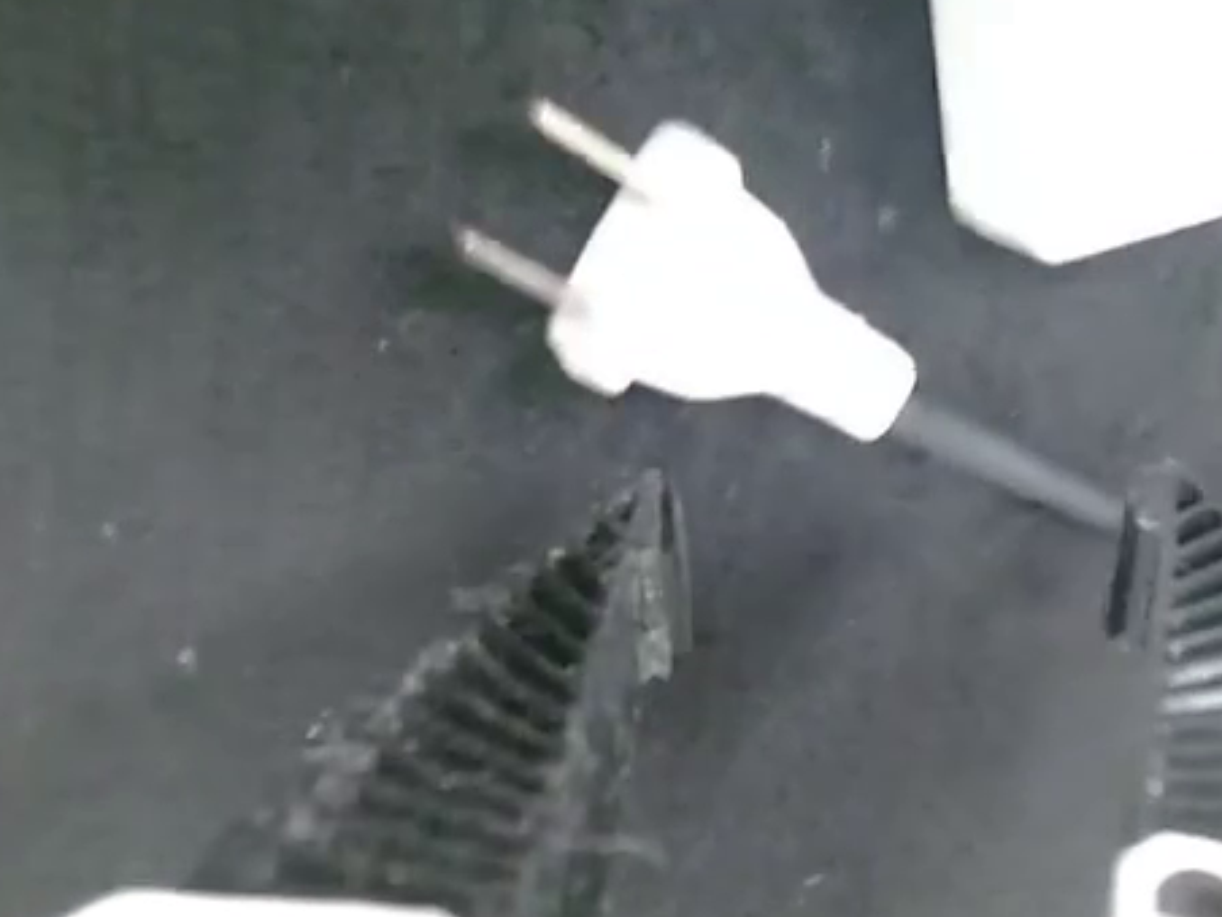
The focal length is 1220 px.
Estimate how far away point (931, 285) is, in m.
0.138
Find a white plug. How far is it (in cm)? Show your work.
Location: (690, 301)
Edges: (583, 383), (772, 212)
Apparent size = √((772 - 583)² + (383 - 212)²) = 255 px
Actual size ≈ 2.6 cm
Depth = focal length · actual size / apparent size = 1220 · 2.6 / 255 = 12.4 cm
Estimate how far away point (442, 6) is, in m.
0.108
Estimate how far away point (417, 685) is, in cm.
9.6
